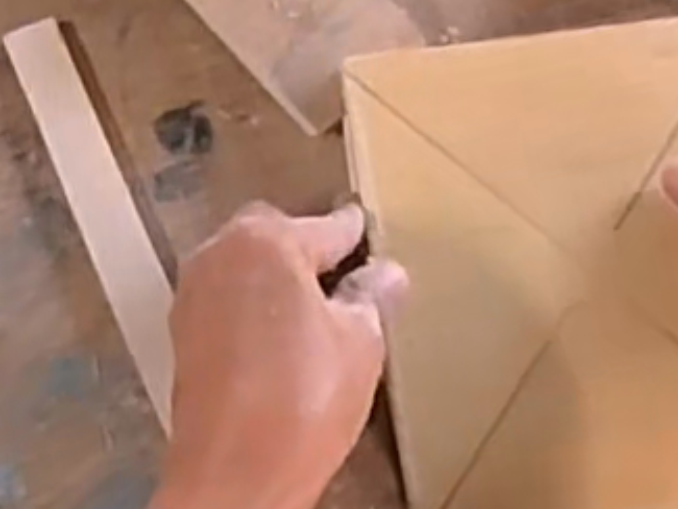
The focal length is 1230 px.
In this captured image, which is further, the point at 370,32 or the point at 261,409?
the point at 370,32

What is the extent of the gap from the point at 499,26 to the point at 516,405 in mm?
141

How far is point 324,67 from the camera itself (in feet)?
1.431

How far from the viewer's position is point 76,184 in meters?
0.432

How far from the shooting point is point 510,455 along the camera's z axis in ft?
1.382

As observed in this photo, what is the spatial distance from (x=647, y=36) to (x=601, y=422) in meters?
0.137

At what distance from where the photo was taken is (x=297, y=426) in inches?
13.65

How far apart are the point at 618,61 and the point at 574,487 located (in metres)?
0.148

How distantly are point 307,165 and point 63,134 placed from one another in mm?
89

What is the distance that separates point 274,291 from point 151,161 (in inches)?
4.23

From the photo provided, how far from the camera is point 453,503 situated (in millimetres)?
417

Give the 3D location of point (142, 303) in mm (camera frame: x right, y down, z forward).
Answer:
(-69, 17, 430)

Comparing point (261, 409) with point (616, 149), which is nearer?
point (261, 409)

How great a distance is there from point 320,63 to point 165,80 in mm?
58

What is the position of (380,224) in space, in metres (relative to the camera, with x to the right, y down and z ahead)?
(0.014, -0.010, 0.420)

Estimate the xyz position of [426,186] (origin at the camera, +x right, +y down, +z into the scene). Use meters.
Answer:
(0.030, -0.023, 0.423)

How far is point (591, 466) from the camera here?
426mm

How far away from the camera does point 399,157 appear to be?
423 millimetres

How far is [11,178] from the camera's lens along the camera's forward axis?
1.420ft

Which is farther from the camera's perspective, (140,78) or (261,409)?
(140,78)

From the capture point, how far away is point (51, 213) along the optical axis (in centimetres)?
43.3
